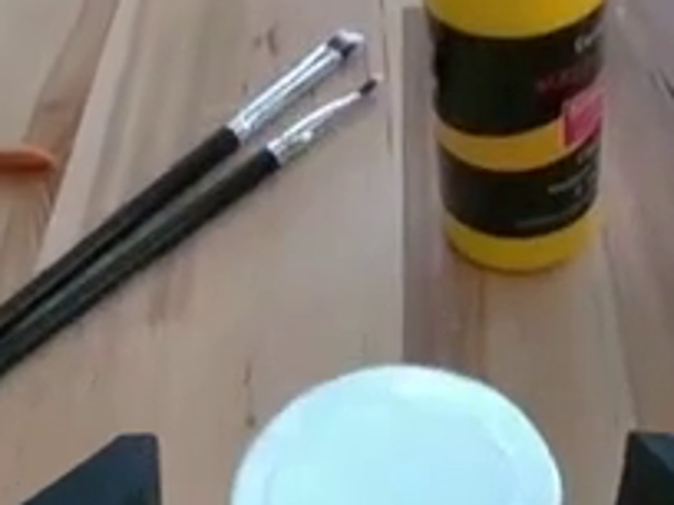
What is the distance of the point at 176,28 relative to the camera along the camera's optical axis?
0.313 meters

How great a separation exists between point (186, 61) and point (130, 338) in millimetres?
101

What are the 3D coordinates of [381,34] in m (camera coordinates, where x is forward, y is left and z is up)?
(0.298, -0.012, 0.060)

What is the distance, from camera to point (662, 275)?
22.4 centimetres

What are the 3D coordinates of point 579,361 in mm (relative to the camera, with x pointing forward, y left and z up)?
(212, -48, -22)

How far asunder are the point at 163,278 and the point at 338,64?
3.22 inches

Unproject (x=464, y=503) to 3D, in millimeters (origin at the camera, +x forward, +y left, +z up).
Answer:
(82, -10, -19)

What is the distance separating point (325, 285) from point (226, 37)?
0.104m

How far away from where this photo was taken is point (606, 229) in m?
0.235

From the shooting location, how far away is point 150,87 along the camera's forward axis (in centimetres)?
29.5

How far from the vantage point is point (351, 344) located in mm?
222

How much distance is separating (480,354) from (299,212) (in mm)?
60

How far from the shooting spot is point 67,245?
0.254 metres

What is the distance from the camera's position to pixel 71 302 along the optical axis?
0.777 feet

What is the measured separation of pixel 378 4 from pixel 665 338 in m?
0.139

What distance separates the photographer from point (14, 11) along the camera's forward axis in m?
0.333

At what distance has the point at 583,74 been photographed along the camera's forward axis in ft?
0.647

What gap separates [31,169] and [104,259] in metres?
0.047
